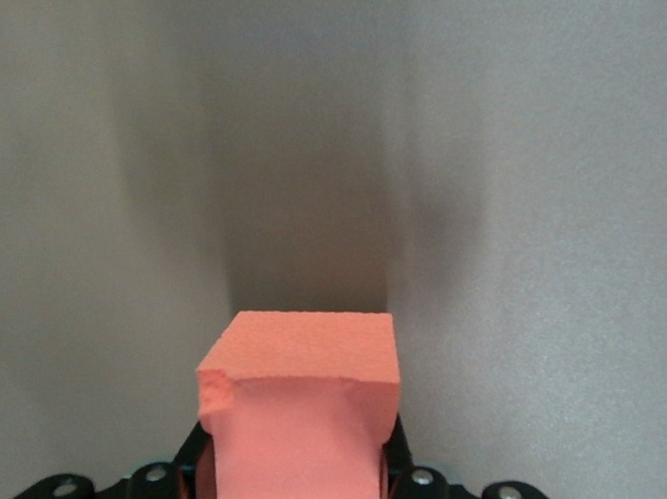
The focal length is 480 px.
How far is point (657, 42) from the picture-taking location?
0.507ft

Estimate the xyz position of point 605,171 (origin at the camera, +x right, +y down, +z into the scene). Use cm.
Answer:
(9.4, -2.7, 16.5)

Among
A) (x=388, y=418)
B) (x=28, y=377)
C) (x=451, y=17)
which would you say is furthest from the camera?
(x=28, y=377)

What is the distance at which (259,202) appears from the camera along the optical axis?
0.197 metres

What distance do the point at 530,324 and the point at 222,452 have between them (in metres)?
0.121

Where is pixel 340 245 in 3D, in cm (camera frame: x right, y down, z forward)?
(0.3, -0.1, 19.3)

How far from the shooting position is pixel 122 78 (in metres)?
0.201

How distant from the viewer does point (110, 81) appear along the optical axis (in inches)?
7.97

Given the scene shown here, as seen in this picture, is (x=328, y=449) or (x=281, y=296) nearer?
(x=328, y=449)

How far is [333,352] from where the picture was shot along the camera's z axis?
14.6 cm

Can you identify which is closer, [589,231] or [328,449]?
[328,449]

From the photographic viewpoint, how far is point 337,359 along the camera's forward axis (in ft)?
0.463

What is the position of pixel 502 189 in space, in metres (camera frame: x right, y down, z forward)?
(0.061, -0.022, 0.174)

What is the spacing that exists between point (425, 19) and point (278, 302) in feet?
0.402

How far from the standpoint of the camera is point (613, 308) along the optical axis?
0.173 metres

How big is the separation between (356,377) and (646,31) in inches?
5.62

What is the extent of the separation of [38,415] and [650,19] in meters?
0.322

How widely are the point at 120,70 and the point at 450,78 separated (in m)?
0.134

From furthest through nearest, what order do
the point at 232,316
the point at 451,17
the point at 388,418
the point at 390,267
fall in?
the point at 232,316
the point at 390,267
the point at 451,17
the point at 388,418

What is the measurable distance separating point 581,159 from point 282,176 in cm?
10.9

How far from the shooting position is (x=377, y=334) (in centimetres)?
16.0

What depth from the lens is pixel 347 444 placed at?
0.439 feet
